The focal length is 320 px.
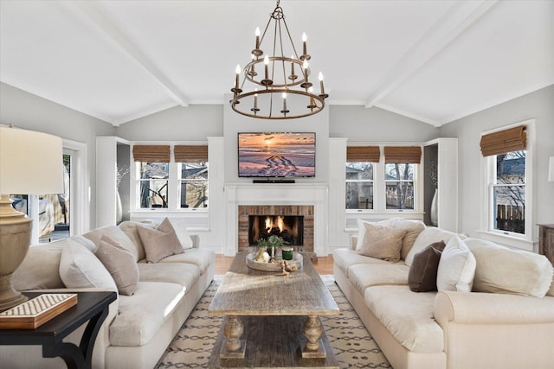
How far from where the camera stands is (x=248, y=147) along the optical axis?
551 centimetres

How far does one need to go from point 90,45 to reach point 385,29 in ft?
10.7

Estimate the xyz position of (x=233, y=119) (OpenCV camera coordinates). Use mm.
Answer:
(-763, -1133, 5613)

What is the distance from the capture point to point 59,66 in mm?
3846

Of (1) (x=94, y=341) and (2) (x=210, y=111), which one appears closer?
(1) (x=94, y=341)

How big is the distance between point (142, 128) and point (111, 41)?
9.87 feet

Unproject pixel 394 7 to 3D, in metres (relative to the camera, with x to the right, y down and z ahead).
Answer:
(1.13, -1.71, 3.09)

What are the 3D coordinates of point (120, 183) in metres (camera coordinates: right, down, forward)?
(-3.03, -0.02, 6.25)

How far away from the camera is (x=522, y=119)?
422 cm

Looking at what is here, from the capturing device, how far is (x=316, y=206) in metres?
5.57

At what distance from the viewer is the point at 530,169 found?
162 inches

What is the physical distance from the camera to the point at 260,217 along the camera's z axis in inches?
229

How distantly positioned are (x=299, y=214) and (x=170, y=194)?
2.60m

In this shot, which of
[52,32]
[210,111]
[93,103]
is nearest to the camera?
[52,32]

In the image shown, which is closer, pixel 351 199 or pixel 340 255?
pixel 340 255

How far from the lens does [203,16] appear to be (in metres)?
3.31

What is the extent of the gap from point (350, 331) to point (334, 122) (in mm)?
4255

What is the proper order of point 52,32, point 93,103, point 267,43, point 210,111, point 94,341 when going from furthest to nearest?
point 210,111
point 93,103
point 267,43
point 52,32
point 94,341

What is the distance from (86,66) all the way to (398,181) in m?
5.51

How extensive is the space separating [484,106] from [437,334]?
4.25 meters

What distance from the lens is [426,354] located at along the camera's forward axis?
1882mm

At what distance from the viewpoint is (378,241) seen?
354 cm
